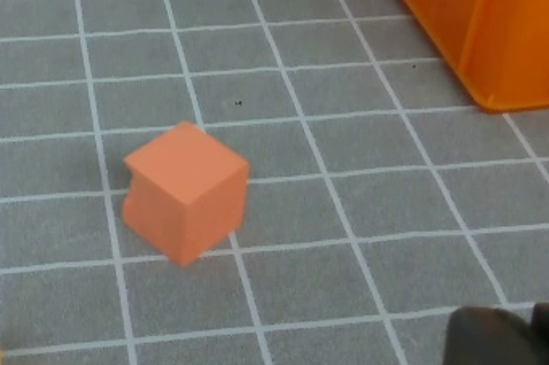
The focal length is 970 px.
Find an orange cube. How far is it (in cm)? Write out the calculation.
Position in the image: (189, 182)
Endpoints: (132, 152), (233, 229)
Size in the image = sqrt((233 - 132)^2 + (229 - 152)^2) = 127 px
Physical size: about 5.3 cm
Distance = focal length * physical size / size in the image = 970 * 5.3 / 127 = 40.5 cm
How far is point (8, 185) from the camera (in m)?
0.420
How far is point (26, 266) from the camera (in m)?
0.386
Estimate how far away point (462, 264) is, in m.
0.394
